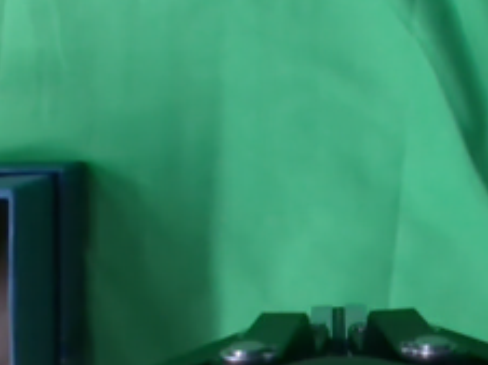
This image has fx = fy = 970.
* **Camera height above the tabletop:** 42.5 centimetres.
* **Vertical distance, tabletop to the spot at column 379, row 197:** 0.0 centimetres.
